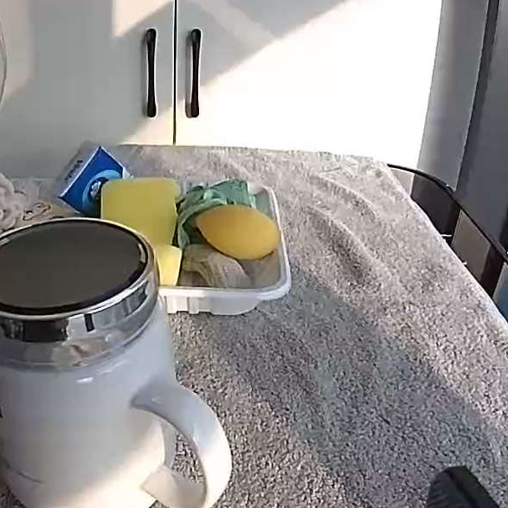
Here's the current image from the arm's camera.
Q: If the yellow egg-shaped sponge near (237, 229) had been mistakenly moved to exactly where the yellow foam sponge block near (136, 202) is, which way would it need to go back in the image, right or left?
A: right
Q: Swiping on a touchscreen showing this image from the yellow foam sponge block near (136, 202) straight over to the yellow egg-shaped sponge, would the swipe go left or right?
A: right
